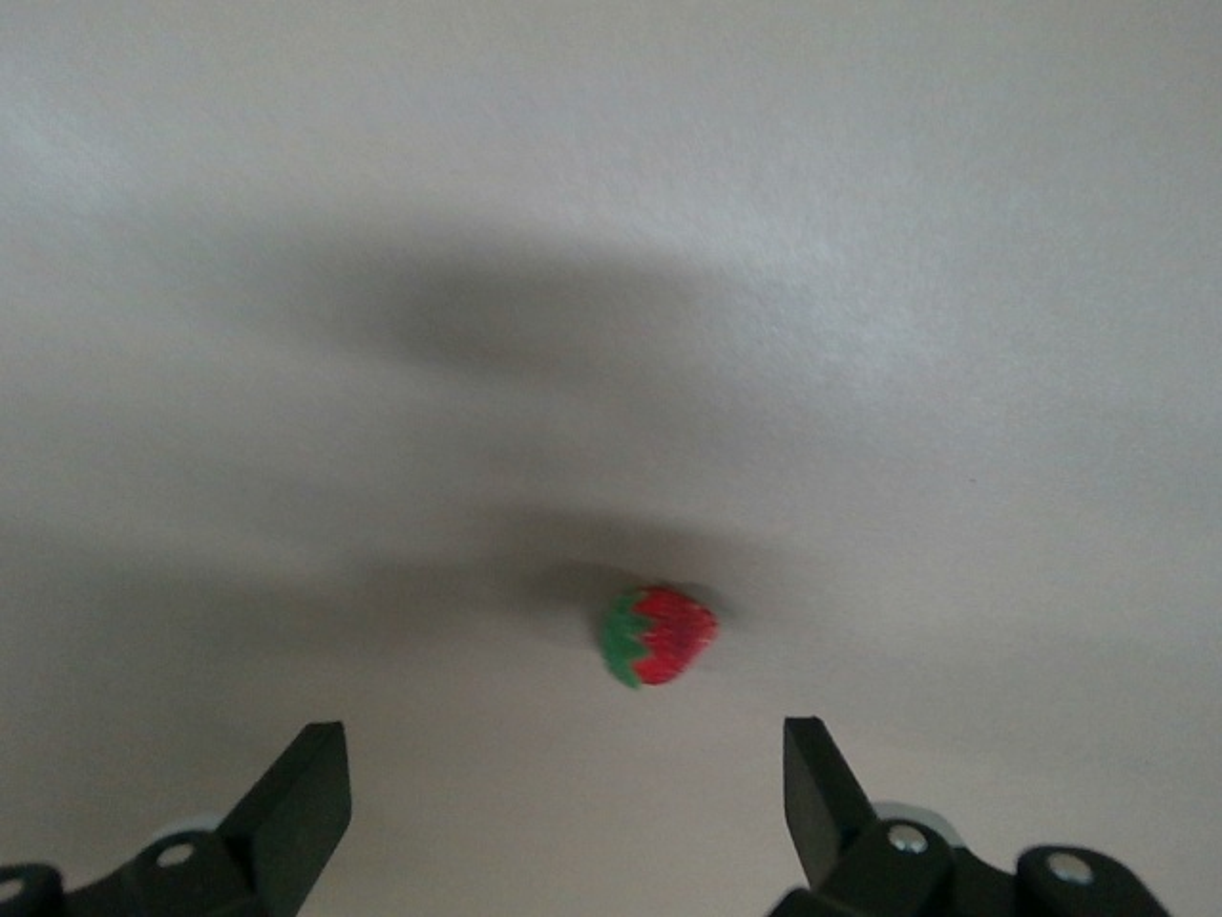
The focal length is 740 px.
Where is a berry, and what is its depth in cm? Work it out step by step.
Pixel: (659, 639)
Edges: (611, 673), (688, 596)
Size in the image = √((688 − 611)² + (673 − 596)²) = 109 px
Real size ≈ 3.3 cm
Depth = focal length × real size / size in the image = 740 × 3.3 / 109 = 22.4 cm
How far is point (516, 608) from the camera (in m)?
0.245
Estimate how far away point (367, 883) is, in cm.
26.8
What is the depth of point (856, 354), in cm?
22.4
